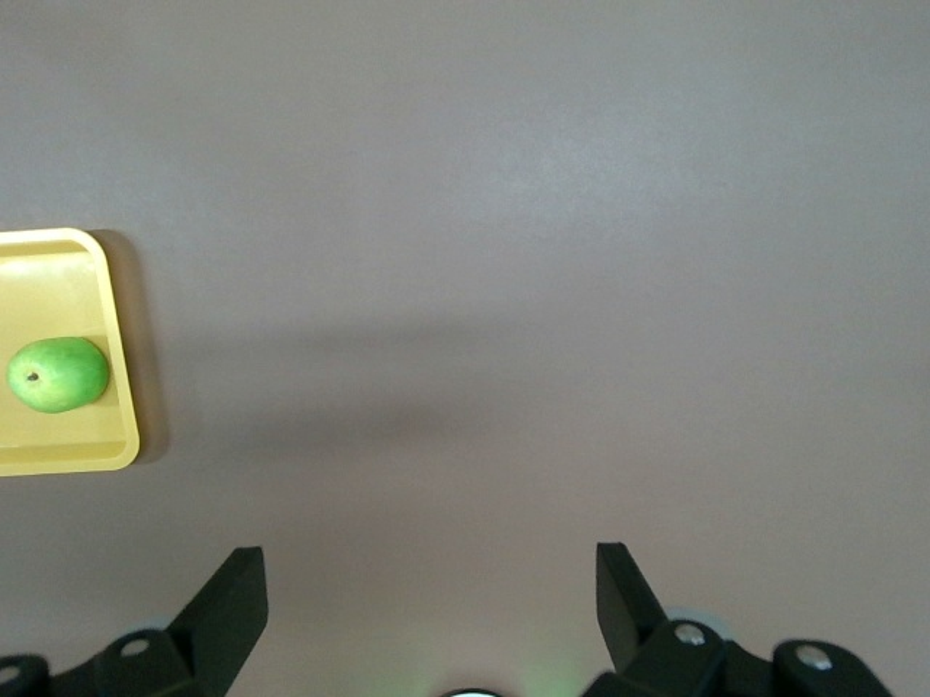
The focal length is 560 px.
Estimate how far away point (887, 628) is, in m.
0.648
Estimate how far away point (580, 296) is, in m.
0.589
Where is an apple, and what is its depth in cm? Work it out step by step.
Position in the image: (55, 376)
Edges: (49, 339), (67, 410)
Size in the image = sqrt((67 - 49)^2 + (410 - 339)^2) = 73 px
Actual size ≈ 7.4 cm
Distance = focal length * actual size / size in the image = 560 * 7.4 / 73 = 56.8 cm
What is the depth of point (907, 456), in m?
0.607
